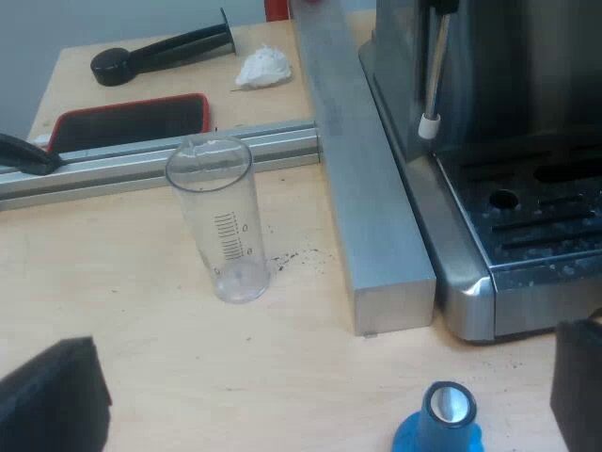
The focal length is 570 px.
the thick metal bar near (361, 188) distance from lens ... 40.5 centimetres
nearer item, the red-cased phone near (127, 122) vs the espresso machine near (508, 188) ... The espresso machine
the crumpled white tissue near (263, 68) depth (from camera) ... 58.4 centimetres
depth of point (11, 197) ... 49.0 centimetres
the blue tamper near (443, 424) distance from the thick metal bar near (361, 188) ... 18.3 centimetres
Euclidean distance the crumpled white tissue near (263, 68) to the red-cased phone near (127, 122) ... 14.7 centimetres
nearer of point (337, 435) and the blue tamper near (443, 424) ... The blue tamper near (443, 424)
point (523, 304) distance to camera ... 34.1 centimetres
